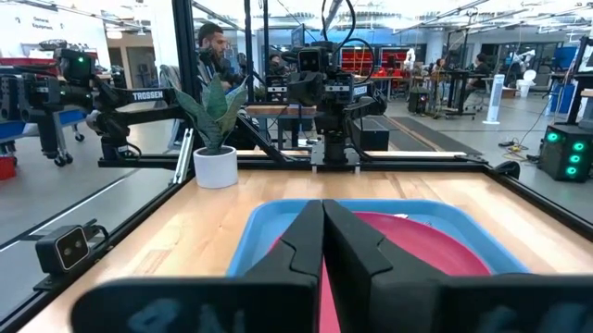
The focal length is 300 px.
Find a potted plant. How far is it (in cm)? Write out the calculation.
Pixel: (213, 115)
Edges: (209, 85), (233, 184)
Apparent size = sqrt((233 - 209)^2 + (184 - 85)^2) = 102 px
Physical size ≈ 22.6 cm
Distance from the camera = focal length * physical size / apparent size = 300 * 22.6 / 102 = 66.5 cm
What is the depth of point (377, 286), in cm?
6.0
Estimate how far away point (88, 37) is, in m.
4.770
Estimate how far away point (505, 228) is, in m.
0.486
